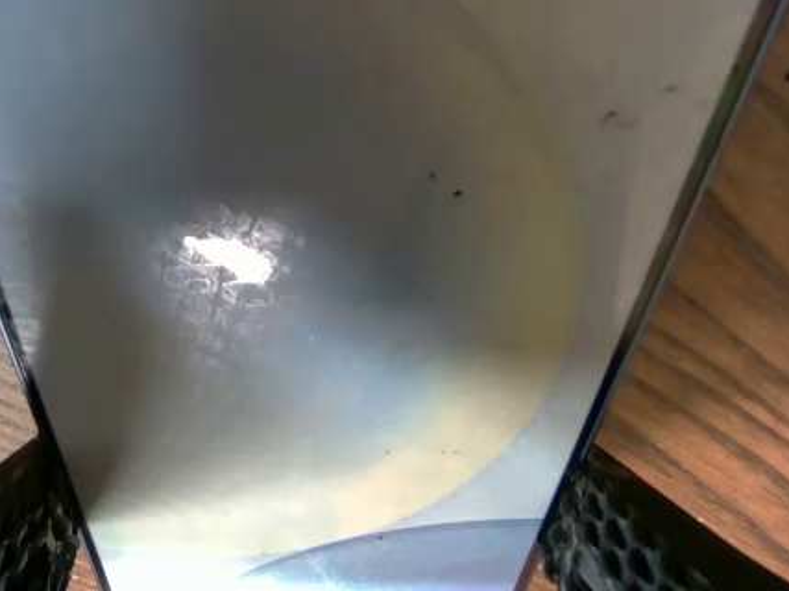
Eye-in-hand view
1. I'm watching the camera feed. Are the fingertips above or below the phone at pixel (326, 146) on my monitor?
Below.
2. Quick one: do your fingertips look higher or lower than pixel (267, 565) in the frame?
Higher.
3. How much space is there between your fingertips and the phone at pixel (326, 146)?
57 millimetres.
